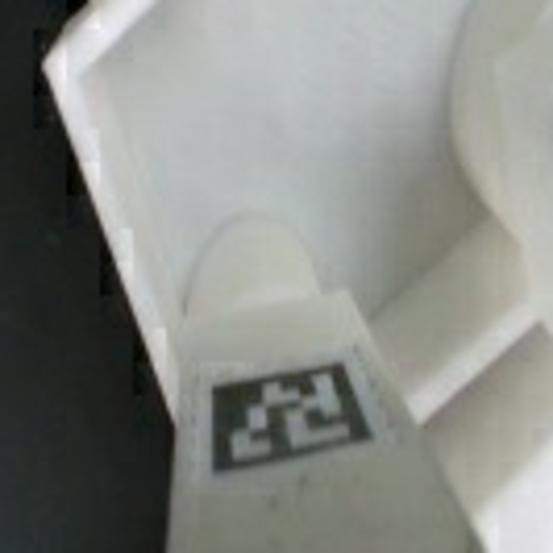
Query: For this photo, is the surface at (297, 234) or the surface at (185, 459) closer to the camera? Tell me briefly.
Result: The surface at (185, 459), I think.
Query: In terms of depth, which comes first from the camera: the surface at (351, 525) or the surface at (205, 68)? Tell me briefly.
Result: The surface at (351, 525), by the look of it.
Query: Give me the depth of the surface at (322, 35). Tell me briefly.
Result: Close to 148 millimetres.
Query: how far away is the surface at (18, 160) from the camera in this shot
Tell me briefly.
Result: Looks like 144 millimetres.
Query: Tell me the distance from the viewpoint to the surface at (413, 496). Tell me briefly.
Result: 72 millimetres from the camera.
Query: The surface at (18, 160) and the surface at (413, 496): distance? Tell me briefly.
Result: About 106 millimetres, straight-line.
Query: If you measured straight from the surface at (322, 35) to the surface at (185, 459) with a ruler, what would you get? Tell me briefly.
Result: Approximately 80 millimetres.
